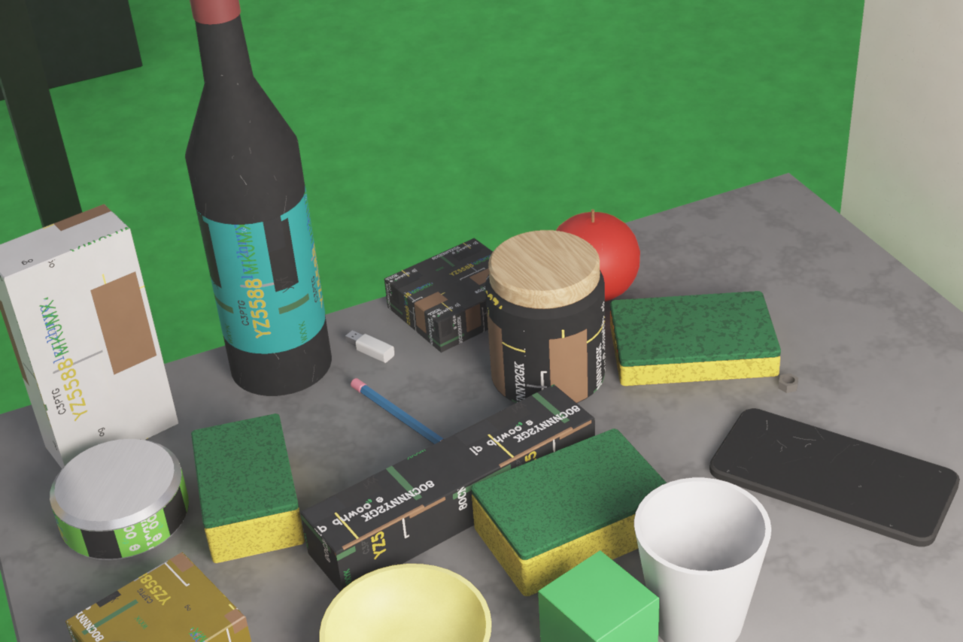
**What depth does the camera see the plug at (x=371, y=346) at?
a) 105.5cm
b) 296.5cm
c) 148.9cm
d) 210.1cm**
a

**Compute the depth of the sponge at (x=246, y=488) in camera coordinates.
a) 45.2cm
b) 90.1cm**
b

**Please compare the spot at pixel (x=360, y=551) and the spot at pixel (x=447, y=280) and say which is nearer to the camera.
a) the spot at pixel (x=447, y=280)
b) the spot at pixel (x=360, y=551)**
b

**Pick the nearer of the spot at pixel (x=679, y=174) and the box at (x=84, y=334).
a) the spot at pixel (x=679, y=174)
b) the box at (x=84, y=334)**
b

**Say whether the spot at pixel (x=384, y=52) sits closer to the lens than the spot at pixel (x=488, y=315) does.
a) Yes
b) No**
b

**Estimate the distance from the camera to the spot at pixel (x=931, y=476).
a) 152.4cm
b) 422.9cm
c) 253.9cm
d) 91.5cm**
d

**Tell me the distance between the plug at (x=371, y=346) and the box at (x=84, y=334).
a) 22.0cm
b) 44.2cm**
a

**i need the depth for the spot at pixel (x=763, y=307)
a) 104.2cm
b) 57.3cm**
a

